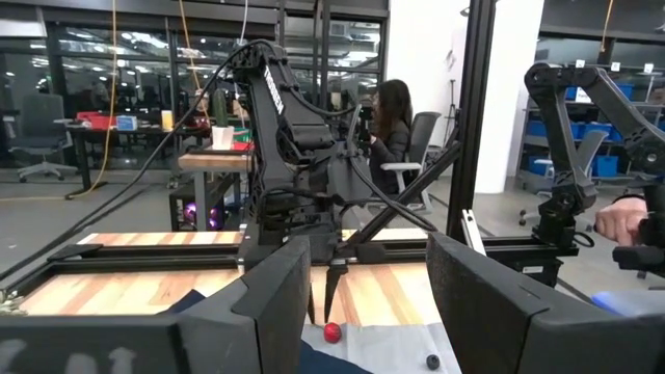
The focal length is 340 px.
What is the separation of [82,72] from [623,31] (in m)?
6.79

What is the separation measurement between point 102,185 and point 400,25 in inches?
158.54

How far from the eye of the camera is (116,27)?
3708 mm

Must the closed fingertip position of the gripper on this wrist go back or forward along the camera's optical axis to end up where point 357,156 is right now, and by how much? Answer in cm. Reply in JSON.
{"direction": "forward", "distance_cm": 31.5}

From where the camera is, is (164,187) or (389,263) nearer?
(389,263)

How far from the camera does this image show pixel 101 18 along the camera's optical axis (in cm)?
358.1

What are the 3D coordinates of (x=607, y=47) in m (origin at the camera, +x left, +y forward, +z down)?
(-3.684, 4.517, -1.945)

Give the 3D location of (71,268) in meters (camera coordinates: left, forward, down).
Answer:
(0.450, 0.565, 0.133)

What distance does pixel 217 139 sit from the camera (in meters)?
2.12

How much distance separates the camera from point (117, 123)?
342.1cm

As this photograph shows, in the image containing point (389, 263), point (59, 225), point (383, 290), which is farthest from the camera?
point (59, 225)

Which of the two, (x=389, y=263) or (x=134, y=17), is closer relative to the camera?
(x=389, y=263)

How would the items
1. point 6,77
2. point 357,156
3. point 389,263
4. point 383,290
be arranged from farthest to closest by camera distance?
point 6,77, point 389,263, point 383,290, point 357,156

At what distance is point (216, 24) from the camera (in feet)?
12.88

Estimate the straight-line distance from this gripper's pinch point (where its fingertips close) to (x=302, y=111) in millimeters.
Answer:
427

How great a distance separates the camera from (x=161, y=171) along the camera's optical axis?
12.894 ft

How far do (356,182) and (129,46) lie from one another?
4.42m

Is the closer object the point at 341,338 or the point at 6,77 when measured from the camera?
the point at 341,338

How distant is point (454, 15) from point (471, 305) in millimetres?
4948

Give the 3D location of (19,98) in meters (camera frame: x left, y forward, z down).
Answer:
(3.436, 3.611, -1.000)

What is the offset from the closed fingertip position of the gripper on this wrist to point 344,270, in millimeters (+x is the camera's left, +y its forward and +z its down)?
(-1, 344, 89)

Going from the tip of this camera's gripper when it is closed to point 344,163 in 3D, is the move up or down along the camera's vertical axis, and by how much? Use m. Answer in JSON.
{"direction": "up", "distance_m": 0.051}

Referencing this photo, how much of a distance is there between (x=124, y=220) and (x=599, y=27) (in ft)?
19.89

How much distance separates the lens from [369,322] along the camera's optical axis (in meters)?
0.47

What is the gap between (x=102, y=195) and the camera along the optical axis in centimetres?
347.9

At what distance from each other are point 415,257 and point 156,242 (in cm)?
51.7

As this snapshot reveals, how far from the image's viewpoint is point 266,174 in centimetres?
57.6
